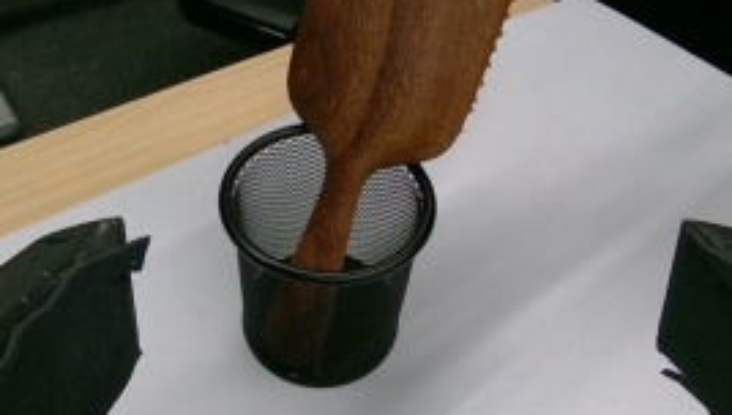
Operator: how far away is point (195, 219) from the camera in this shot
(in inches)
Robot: 14.0
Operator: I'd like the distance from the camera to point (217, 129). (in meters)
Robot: 0.442
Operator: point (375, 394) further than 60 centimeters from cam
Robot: nope
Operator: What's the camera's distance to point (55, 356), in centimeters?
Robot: 7.2
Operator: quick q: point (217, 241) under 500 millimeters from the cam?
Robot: yep
